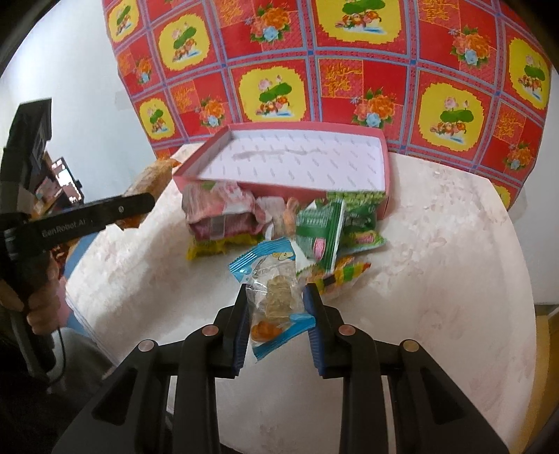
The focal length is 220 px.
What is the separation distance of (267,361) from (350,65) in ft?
1.20

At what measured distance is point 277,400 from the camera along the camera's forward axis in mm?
122

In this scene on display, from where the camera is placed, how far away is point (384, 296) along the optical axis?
0.525 feet

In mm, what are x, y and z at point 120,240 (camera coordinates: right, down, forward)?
(-233, 10, 252)

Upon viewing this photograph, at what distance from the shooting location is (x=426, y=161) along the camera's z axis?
10.77 inches

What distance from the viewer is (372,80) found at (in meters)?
0.23

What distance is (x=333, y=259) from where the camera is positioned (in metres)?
0.14

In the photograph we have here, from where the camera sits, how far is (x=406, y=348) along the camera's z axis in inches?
2.39

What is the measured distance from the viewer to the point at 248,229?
0.626 feet

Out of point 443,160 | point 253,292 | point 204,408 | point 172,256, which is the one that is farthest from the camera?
point 443,160

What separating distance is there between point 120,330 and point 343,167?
1.124 ft

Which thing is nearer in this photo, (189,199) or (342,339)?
(342,339)

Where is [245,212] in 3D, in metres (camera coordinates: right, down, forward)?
(-0.028, -0.018, 0.177)

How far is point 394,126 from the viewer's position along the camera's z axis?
273 millimetres

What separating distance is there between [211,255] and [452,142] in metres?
0.39

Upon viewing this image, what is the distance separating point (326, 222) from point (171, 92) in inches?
16.63

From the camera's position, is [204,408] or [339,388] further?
[339,388]

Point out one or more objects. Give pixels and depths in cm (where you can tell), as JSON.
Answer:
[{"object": "clear blue-edged gummy sachet", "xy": [276, 307]}, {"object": "pale round table", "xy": [437, 279], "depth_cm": 15.8}]
